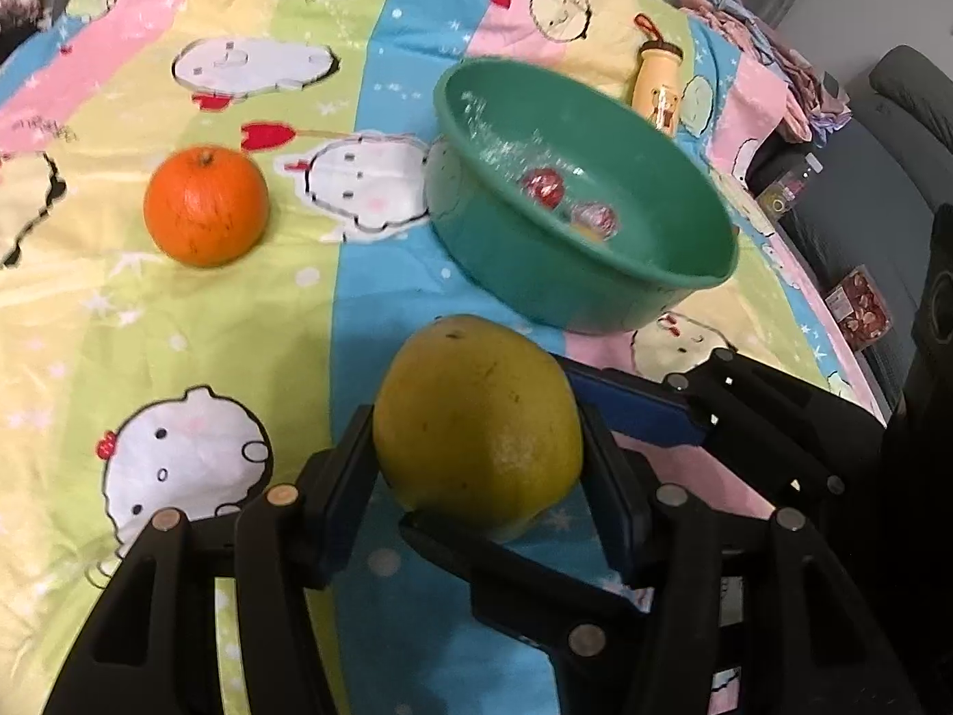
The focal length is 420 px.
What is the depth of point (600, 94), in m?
0.29
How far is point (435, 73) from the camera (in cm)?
40.2
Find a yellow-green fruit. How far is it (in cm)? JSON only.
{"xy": [475, 409], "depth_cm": 8.7}
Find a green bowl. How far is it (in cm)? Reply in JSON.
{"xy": [506, 115], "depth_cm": 28.8}
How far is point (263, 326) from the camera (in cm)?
16.5
